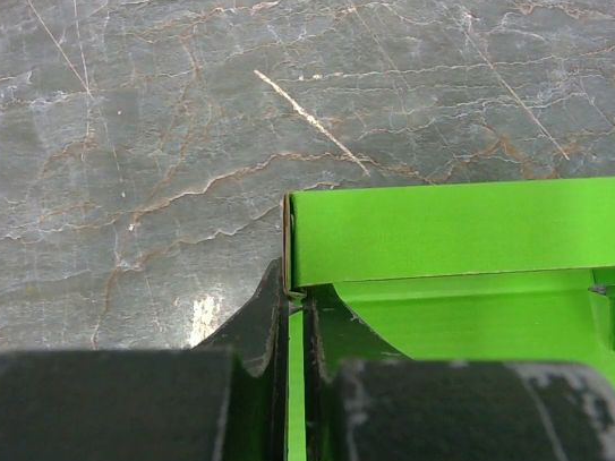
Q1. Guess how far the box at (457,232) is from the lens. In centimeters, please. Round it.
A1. 11 cm

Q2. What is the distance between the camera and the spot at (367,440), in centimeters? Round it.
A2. 3 cm

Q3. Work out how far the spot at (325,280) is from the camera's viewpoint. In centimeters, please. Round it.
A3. 10 cm

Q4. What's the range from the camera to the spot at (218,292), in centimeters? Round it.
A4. 18 cm

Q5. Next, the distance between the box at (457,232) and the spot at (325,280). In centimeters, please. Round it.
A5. 3 cm

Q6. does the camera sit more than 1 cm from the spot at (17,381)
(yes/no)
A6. yes

